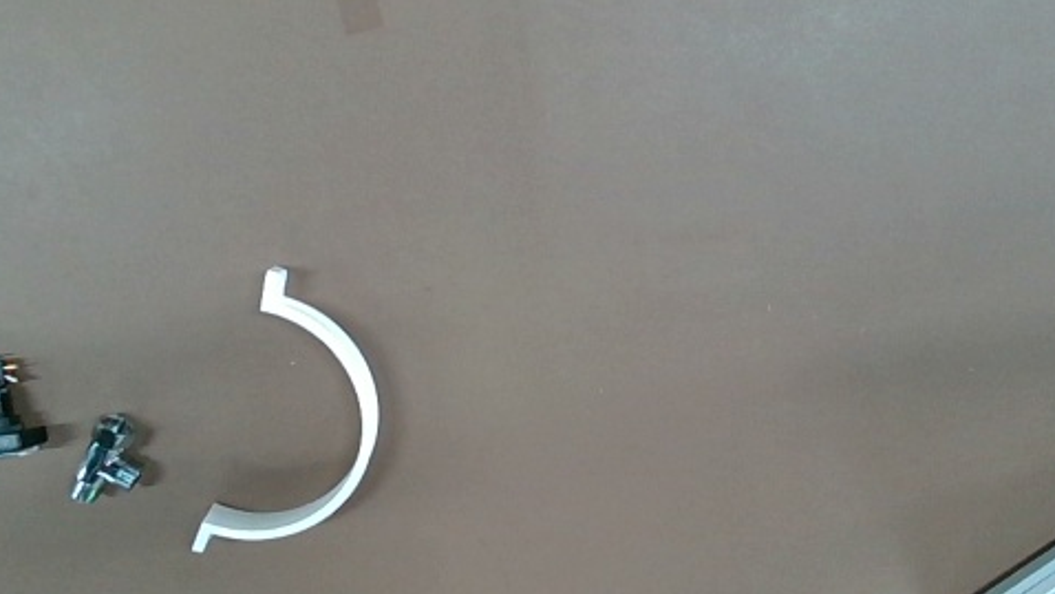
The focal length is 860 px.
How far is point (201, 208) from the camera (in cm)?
53.2
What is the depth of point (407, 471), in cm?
56.6
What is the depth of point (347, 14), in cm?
51.0
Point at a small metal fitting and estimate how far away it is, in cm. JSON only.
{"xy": [109, 469], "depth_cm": 55.0}
